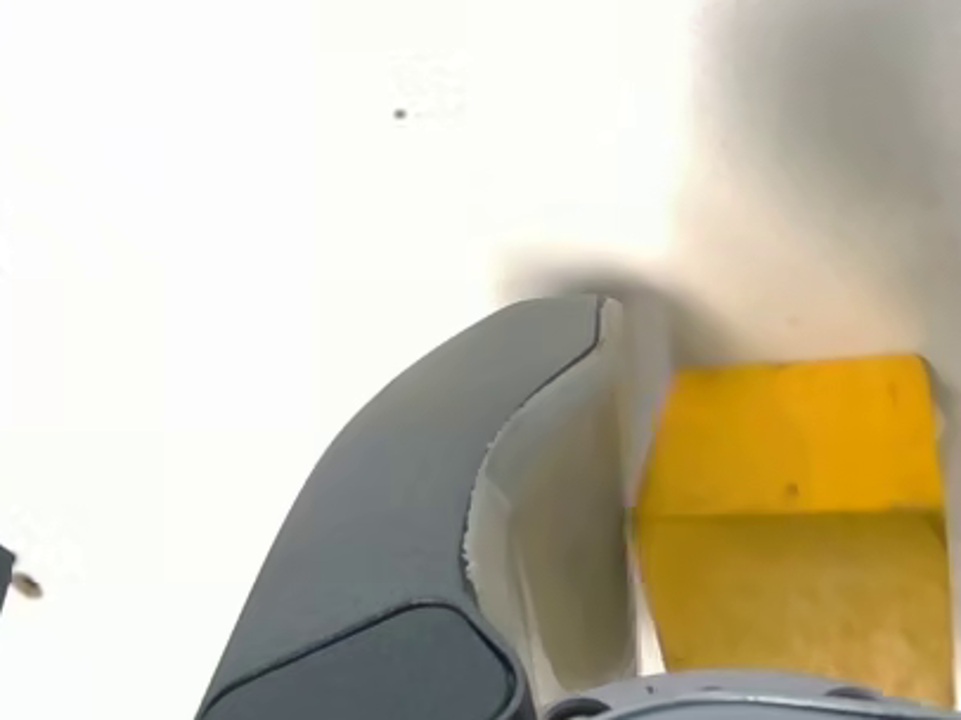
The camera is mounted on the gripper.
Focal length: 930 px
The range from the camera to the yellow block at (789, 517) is 12 centimeters.
